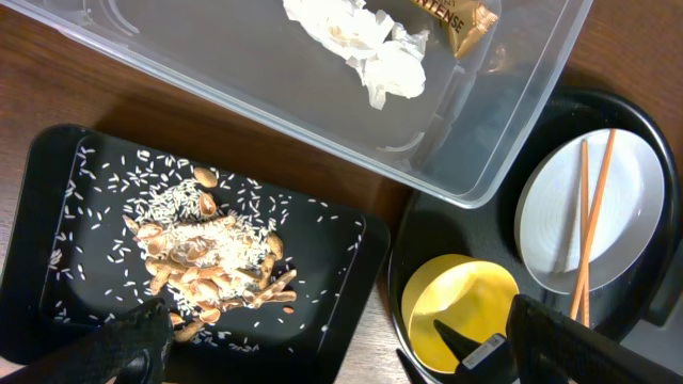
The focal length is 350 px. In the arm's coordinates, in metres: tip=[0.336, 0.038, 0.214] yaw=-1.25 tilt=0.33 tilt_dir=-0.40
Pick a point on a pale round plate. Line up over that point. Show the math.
Pale round plate: at (549, 206)
Spot straight below the gripper: (285, 178)
Error right in the picture ≈ 0.283 m
Error up in the picture ≈ -0.038 m
Picture right, in the arm's axes = (cos(yaw), sin(yaw)) = (cos(-1.25), sin(-1.25)) = (0.315, -0.949)
Picture up, in the arm's axes = (-sin(yaw), cos(yaw)) = (0.949, 0.315)
Move = error right × picture right + error up × picture up = 0.283 × (0.315, -0.949) + (-0.038) × (0.949, 0.315) = (0.053, -0.281) m
Target = tip + move = (0.336, 0.038) + (0.053, -0.281) = (0.389, -0.243) m
Distance to move = √(0.053² + (-0.281)²) = 0.286 m
Lined up to begin with (within 0.02 m)? 0.286 ≥ 0.02, so no
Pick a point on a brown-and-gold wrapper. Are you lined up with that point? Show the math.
Brown-and-gold wrapper: at (465, 16)
Spot straight below the gripper: (285, 178)
Error right in the picture ≈ 0.145 m
Error up in the picture ≈ 0.135 m
Picture right, in the arm's axes = (cos(yaw), sin(yaw)) = (cos(-1.25), sin(-1.25)) = (0.315, -0.949)
Picture up, in the arm's axes = (-sin(yaw), cos(yaw)) = (0.949, 0.315)
Move = error right × picture right + error up × picture up = 0.145 × (0.315, -0.949) + 0.135 × (0.949, 0.315) = (0.174, -0.095) m
Target = tip + move = (0.336, 0.038) + (0.174, -0.095) = (0.510, -0.057) m
Distance to move = √(0.174² + (-0.095)²) = 0.198 m
Lined up (within 0.02 m)? 0.198 ≥ 0.02, so no
